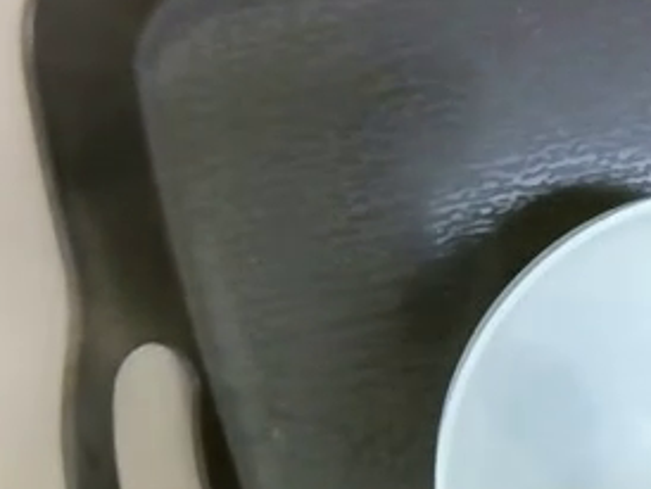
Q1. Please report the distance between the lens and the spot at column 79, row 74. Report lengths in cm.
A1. about 21 centimetres

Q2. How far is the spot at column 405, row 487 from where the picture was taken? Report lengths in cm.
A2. about 22 centimetres

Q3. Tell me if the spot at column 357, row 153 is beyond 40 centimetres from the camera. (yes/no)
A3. no

